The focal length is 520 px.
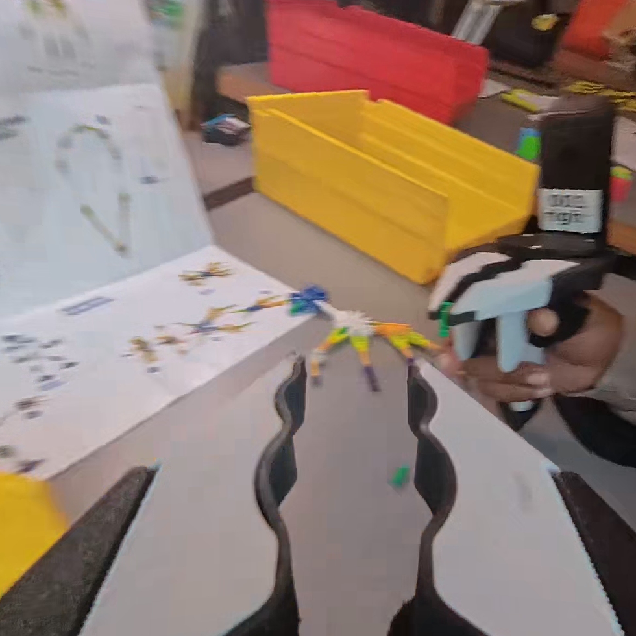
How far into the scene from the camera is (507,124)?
102.4 centimetres

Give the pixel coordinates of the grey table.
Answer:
[618, 505]

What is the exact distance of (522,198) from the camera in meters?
0.673

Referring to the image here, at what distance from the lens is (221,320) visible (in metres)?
0.475

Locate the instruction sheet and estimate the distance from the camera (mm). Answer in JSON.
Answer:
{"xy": [119, 337], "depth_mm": 432}

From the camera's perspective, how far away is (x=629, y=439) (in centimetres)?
39.6

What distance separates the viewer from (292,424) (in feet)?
0.378

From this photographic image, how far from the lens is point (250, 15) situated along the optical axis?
3347 mm

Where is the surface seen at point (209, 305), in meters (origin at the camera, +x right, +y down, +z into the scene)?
(-0.094, -0.001, 0.489)

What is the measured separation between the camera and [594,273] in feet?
0.976

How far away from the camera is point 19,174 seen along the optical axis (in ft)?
1.398
